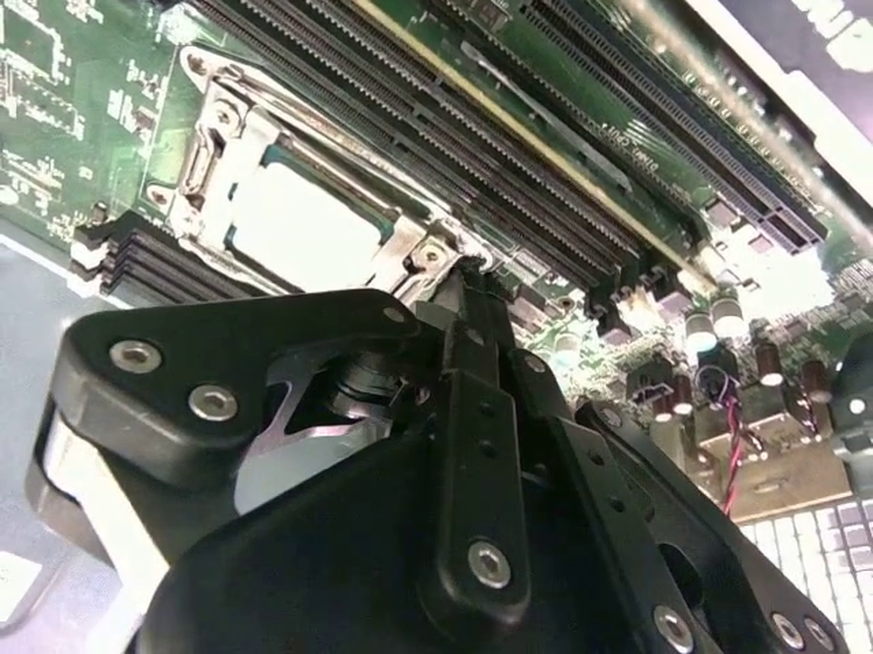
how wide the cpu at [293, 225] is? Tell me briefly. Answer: Best guess: 4.0 cm.
